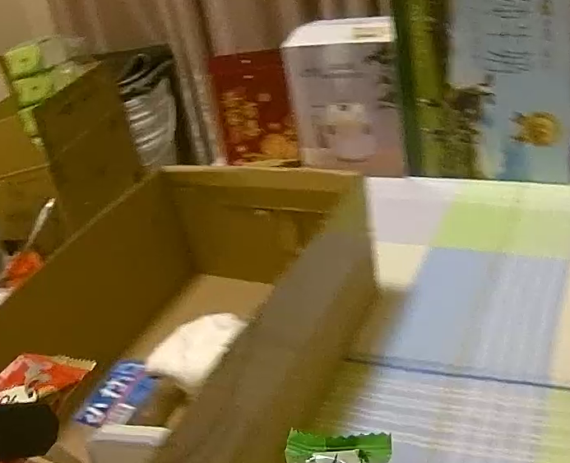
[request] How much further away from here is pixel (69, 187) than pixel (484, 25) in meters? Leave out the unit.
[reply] 0.726
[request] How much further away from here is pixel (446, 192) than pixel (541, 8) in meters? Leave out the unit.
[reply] 0.126
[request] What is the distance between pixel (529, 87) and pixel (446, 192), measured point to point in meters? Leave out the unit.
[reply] 0.162
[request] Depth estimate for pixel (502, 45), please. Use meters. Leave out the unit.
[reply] 0.629
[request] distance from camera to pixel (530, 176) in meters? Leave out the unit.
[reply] 0.699
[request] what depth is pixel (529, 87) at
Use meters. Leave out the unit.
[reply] 0.644
